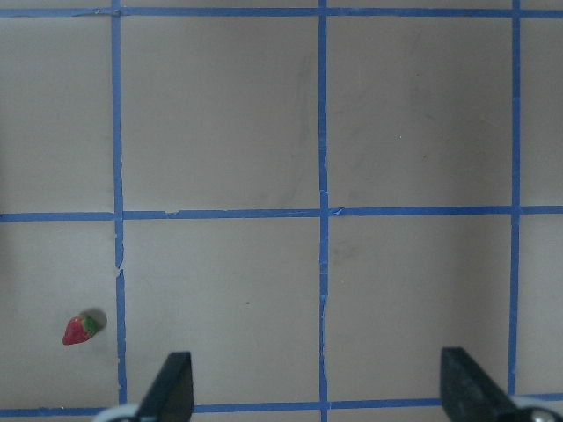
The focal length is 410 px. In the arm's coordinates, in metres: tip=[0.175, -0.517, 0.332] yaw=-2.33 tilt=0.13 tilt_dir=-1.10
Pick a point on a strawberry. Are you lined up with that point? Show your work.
Strawberry: pixel (83, 325)
Where the gripper would land: (284, 266)
Error right in the image ≈ -0.233 m
Error up in the image ≈ -0.061 m
Image right, in the arm's axes = (cos(yaw), sin(yaw)) = (cos(-2.33), sin(-2.33)) = (-0.688, -0.725)
Image up, in the arm's axes = (-sin(yaw), cos(yaw)) = (0.725, -0.688)
Move = error right × image right + error up × image up = -0.233 × (-0.688, -0.725) + (-0.061) × (0.725, -0.688) = (0.116, 0.211) m
Target = tip + move = (0.175, -0.517) + (0.116, 0.211) = (0.291, -0.306) m
Distance to move = √(0.116² + 0.211²) = 0.241 m
Lined up (within 0.02 m)? 0.241 ≥ 0.02, so no
